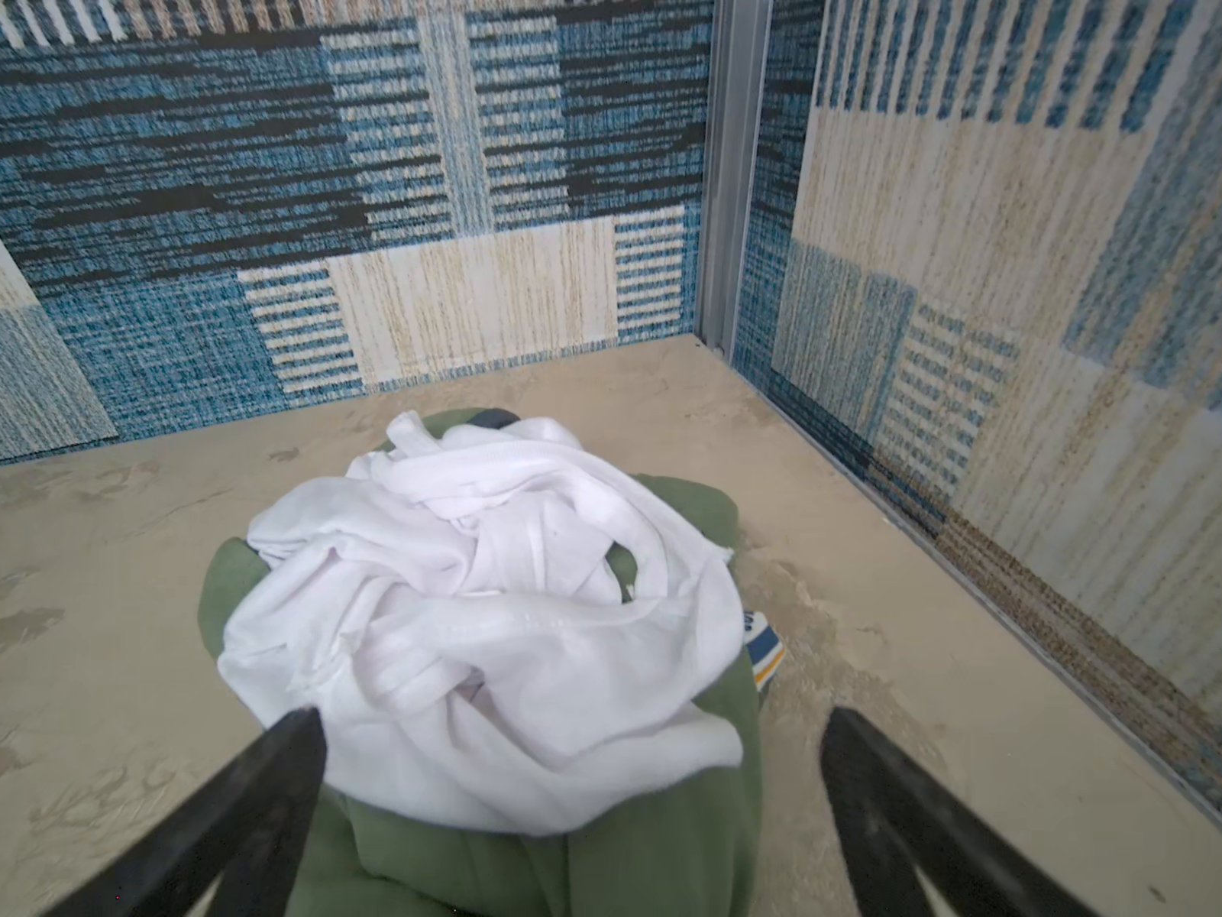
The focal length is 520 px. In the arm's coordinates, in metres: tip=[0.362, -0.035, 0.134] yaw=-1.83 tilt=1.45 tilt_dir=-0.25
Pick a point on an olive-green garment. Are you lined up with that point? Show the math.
Olive-green garment: pixel (638, 857)
Going straight down, the gripper lands at: (587, 894)
Offset right in the image: about 0.014 m
Offset up in the image: about 0.007 m
Image right, in the arm's axes = (cos(yaw), sin(yaw)) = (cos(-1.83), sin(-1.83)) = (-0.256, -0.967)
Image up, in the arm's axes = (-sin(yaw), cos(yaw)) = (0.967, -0.256)
Move = offset right * image right + offset up * image up = 0.014 * (-0.256, -0.967) + 0.007 * (0.967, -0.256) = (0.003, -0.015) m
New position = tip + move = (0.362, -0.035) + (0.003, -0.015) = (0.365, -0.050) m
Distance to move = sqrt(0.003^2 + (-0.015)^2) = 0.015 m
Lined up (within 0.02 m)? 0.015 < 0.02, so yes
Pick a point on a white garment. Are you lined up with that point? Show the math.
White garment: pixel (482, 620)
Going straight down, the gripper lands at: (587, 894)
Offset right in the image: about -0.029 m
Offset up in the image: about 0.054 m
Image right, in the arm's axes = (cos(yaw), sin(yaw)) = (cos(-1.83), sin(-1.83)) = (-0.256, -0.967)
Image up, in the arm's axes = (-sin(yaw), cos(yaw)) = (0.967, -0.256)
Move = offset right * image right + offset up * image up = -0.029 * (-0.256, -0.967) + 0.054 * (0.967, -0.256) = (0.060, 0.014) m
New position = tip + move = (0.362, -0.035) + (0.060, 0.014) = (0.422, -0.021) m
Distance to move = sqrt(0.060^2 + 0.014^2) = 0.062 m
Lined up (within 0.02 m)? 0.062 >= 0.02, so no
